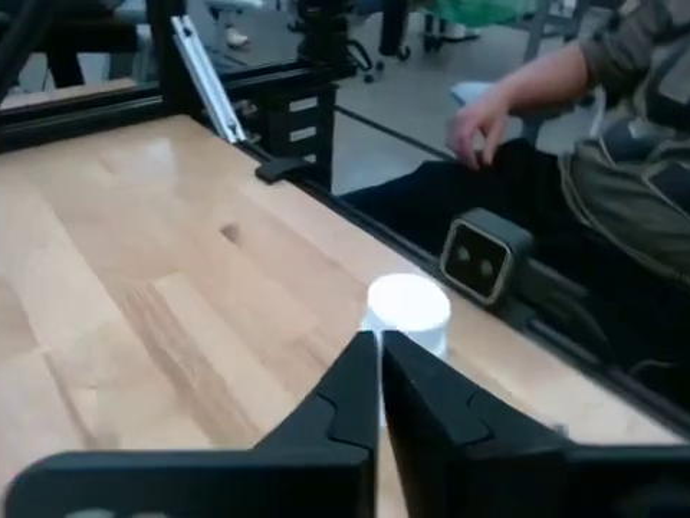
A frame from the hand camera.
I need the distance between the fingertips and the pill bottle.
1: 16 cm 2: 9 cm
2
